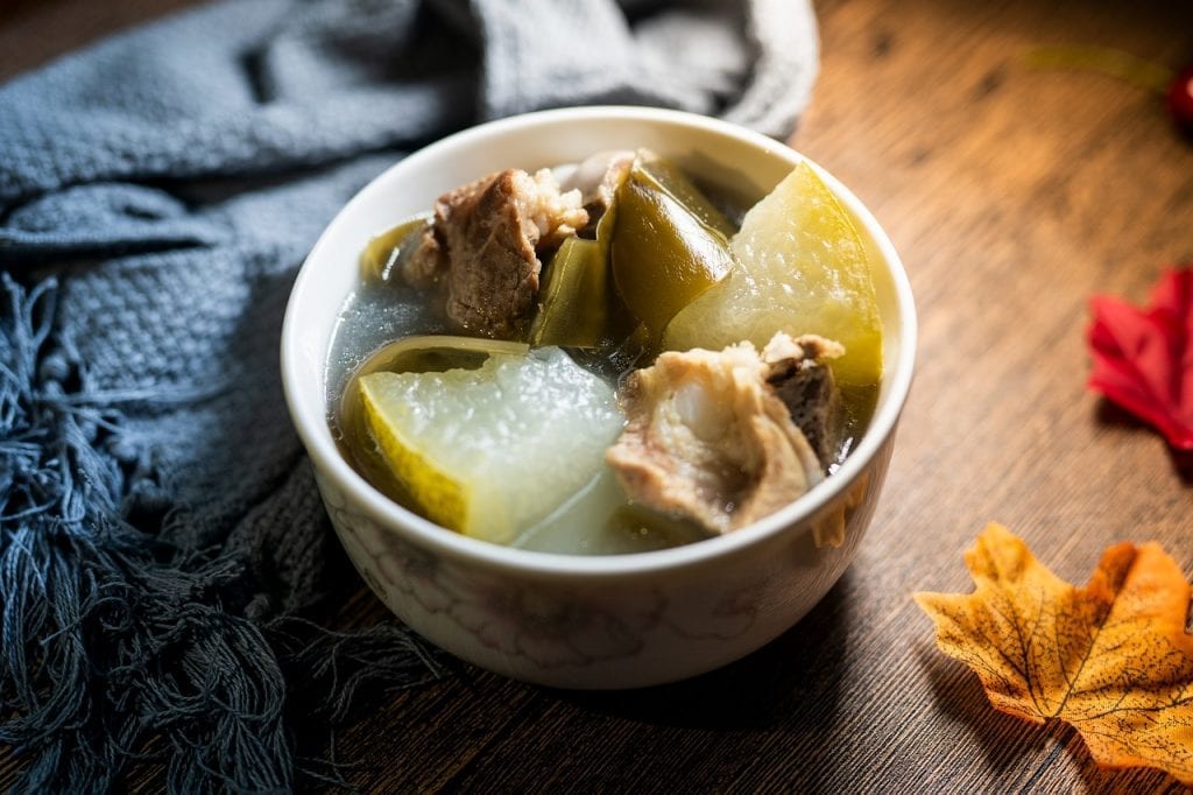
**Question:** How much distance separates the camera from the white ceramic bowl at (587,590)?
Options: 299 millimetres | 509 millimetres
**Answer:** 299 millimetres

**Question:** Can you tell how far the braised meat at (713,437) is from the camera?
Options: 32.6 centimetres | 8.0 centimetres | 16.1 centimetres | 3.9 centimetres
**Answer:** 32.6 centimetres

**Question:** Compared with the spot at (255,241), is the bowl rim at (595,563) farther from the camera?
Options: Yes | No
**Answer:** No

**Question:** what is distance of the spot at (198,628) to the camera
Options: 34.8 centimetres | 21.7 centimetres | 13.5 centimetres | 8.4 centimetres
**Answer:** 34.8 centimetres

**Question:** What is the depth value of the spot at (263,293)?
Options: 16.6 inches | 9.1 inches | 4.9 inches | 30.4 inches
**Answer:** 16.6 inches

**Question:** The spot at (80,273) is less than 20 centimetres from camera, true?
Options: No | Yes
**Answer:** No

